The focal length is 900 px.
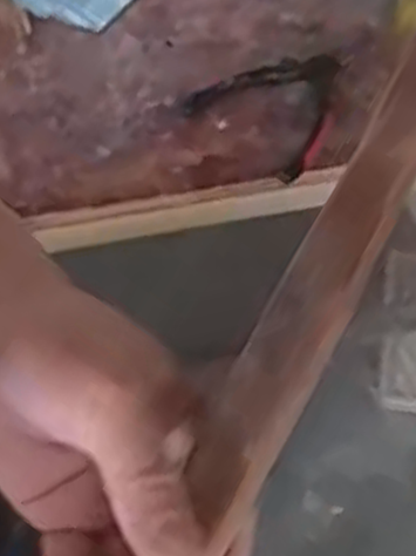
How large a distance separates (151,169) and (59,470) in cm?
43.0

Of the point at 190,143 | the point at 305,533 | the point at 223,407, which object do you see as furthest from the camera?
the point at 305,533

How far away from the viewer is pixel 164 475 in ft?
0.926

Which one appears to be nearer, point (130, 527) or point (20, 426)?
point (130, 527)

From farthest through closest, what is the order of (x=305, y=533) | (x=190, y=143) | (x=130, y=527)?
(x=305, y=533) > (x=190, y=143) > (x=130, y=527)

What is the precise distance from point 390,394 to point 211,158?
89.9 centimetres

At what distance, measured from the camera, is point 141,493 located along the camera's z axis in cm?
27.6

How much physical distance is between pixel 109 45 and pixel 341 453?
0.877m

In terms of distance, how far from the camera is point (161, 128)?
725 millimetres

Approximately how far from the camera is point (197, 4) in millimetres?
839

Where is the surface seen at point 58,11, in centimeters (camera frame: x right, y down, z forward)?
(-13.5, -23.9, 80.5)

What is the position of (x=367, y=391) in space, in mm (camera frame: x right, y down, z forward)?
(261, 189, 1524)

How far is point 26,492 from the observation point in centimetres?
32.3

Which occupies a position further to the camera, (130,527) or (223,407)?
(223,407)

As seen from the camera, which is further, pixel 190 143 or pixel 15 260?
pixel 190 143

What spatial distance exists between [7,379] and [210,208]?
0.429 m

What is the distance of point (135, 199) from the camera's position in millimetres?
710

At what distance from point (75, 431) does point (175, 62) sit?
1.816ft

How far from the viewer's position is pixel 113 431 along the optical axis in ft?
0.941

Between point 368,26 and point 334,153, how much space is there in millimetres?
179

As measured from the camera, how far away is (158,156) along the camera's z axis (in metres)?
0.722

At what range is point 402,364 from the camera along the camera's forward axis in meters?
1.522

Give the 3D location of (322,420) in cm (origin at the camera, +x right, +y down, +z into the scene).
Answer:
(18.3, 23.1, 147.2)
